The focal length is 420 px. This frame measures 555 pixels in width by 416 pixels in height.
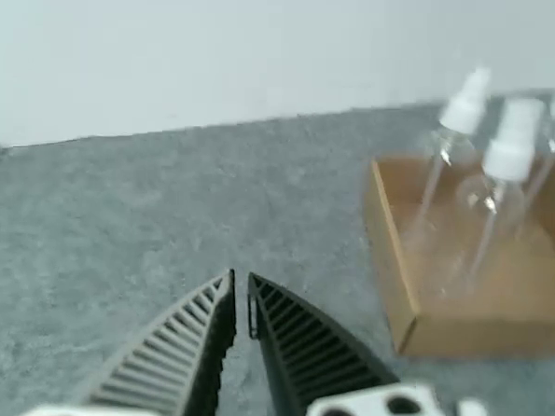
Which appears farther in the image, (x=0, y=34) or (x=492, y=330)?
(x=0, y=34)

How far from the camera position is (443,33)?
430 mm

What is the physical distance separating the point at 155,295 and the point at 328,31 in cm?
29.3

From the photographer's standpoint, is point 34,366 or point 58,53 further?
point 58,53

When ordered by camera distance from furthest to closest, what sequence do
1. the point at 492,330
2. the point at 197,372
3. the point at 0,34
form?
the point at 0,34 > the point at 492,330 > the point at 197,372

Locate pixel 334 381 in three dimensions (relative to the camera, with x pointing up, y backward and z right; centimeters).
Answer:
(-3.5, -8.5, 1.2)

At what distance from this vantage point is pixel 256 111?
455 millimetres

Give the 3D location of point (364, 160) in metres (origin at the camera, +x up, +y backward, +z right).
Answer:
(0.045, -0.406, 0.084)

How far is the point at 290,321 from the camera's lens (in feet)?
0.35

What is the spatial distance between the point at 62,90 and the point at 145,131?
0.277 ft

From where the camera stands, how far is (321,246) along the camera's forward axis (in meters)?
0.34

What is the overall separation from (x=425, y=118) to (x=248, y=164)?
198 millimetres

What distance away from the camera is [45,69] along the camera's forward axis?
395mm

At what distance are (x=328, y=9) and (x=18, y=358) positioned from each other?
379mm

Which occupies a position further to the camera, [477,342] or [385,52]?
[385,52]

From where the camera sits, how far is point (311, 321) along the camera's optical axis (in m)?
0.10

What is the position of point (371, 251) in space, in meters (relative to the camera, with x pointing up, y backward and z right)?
(-0.035, -0.335, 0.075)

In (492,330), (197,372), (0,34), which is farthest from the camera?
(0,34)

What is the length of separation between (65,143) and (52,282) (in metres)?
0.17

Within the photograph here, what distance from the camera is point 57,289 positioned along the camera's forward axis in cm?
31.1

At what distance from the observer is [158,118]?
44.3 centimetres

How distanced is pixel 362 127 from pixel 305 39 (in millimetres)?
104

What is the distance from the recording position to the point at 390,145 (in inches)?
16.53
